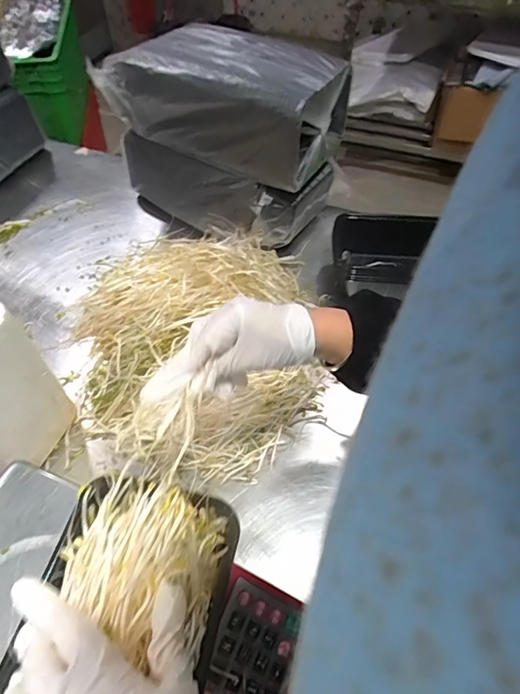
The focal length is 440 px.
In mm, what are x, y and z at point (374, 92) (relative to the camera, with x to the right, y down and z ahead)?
(601, -1336, 2296)

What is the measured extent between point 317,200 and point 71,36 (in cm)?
132.6

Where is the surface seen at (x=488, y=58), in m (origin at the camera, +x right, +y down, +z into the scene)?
(1.022, -1.292, 1.961)

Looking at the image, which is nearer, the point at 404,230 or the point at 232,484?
the point at 232,484

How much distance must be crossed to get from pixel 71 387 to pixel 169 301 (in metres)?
0.171

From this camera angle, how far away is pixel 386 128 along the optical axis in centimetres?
235.6

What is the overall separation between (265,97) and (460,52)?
2049mm

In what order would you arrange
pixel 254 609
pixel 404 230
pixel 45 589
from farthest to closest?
pixel 404 230 → pixel 254 609 → pixel 45 589

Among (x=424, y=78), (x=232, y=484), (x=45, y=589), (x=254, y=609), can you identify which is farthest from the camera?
(x=424, y=78)

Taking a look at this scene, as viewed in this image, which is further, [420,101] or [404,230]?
[420,101]

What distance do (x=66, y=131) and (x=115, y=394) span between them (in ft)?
4.257

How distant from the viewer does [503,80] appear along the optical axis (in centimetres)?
182.7

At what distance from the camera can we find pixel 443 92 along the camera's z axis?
2.147 metres

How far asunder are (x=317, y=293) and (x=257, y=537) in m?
0.365

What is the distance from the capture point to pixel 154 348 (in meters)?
0.540

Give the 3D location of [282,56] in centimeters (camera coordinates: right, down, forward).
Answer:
(3.2, -40.2, 60.6)

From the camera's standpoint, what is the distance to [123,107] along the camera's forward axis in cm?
64.9

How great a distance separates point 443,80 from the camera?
2126mm

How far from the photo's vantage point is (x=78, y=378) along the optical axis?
1.909 feet

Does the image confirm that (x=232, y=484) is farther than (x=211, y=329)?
Yes

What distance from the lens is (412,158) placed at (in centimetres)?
231.4

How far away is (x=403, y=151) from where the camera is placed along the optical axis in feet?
7.668

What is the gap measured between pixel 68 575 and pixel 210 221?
54.7cm
